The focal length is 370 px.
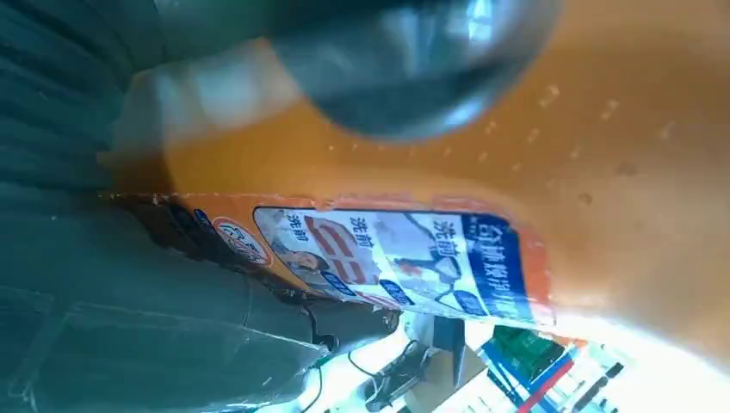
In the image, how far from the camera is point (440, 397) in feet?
3.12

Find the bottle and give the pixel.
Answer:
[620, 172]
